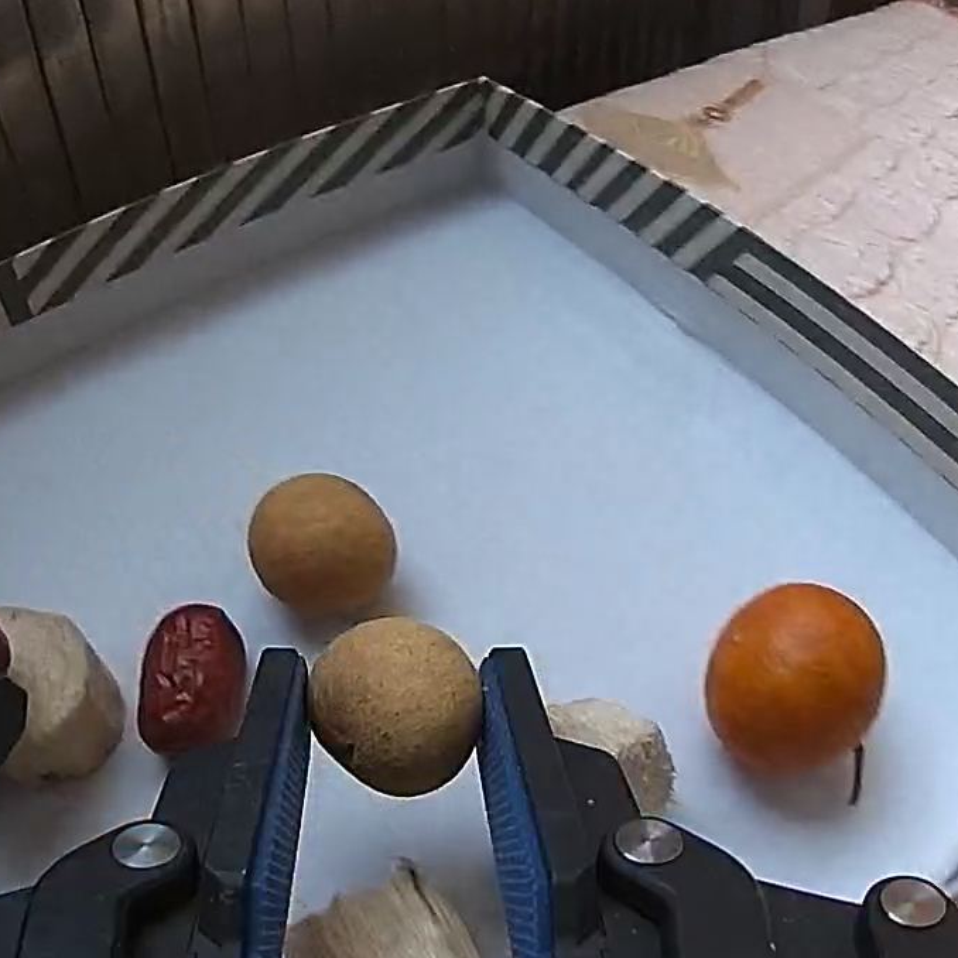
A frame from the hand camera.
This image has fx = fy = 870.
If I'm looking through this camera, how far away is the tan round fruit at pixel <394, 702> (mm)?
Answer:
Around 107 millimetres.
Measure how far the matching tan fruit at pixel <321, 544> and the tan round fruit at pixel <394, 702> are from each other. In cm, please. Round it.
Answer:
Around 5 centimetres.
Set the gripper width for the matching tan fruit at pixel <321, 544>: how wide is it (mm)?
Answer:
Around 27 millimetres.
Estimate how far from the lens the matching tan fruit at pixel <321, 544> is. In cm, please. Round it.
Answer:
Around 15 centimetres.
